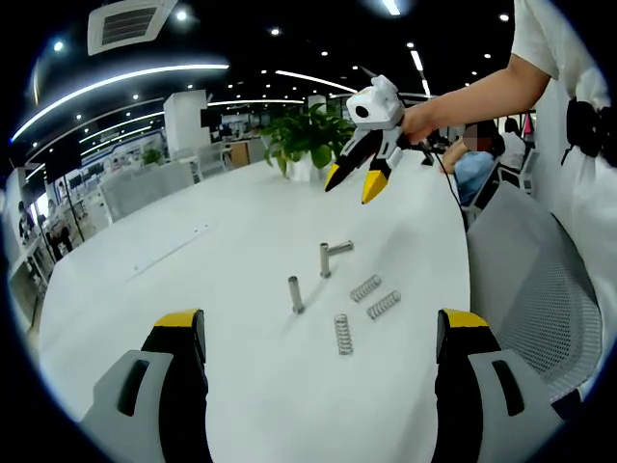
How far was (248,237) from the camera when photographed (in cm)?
43.9

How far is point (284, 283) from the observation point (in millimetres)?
310

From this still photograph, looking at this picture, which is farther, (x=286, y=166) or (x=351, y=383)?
(x=286, y=166)

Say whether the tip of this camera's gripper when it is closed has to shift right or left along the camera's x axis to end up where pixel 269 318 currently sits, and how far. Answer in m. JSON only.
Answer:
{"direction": "left", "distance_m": 0.066}

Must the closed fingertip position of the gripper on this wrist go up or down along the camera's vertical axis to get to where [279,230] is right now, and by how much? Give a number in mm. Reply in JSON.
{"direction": "up", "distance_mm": 48}

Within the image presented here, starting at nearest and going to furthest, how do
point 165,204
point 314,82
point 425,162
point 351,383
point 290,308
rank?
point 351,383 < point 290,308 < point 165,204 < point 425,162 < point 314,82

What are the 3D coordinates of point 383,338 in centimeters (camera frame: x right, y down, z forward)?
(8.0, 13.6, 21.0)

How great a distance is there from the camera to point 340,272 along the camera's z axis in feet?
1.065

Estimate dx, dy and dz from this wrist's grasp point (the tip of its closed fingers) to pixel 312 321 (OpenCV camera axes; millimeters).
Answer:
(-8, 65, 126)

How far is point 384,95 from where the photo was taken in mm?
259

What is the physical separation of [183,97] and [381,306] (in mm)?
6210

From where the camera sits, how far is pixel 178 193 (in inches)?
33.65

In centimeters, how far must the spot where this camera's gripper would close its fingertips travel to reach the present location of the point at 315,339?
13.0

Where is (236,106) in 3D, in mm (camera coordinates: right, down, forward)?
(-2483, -3690, 5218)

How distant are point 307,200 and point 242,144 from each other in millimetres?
4370

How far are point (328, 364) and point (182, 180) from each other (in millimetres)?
1129

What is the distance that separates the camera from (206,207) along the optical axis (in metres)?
0.627

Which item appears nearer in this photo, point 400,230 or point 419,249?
point 419,249

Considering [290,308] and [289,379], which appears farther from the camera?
[290,308]

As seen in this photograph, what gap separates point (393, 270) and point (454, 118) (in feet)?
0.960

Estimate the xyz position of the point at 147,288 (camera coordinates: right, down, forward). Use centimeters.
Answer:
(-32.7, 12.3, 28.0)

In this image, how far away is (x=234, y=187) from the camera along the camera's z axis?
2.656 feet

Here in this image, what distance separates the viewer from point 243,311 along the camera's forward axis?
258mm

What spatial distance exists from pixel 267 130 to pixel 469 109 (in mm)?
766

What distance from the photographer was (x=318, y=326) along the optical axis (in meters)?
0.235

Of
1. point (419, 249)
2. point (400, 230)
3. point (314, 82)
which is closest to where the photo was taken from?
point (419, 249)

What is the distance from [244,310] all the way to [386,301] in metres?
0.200
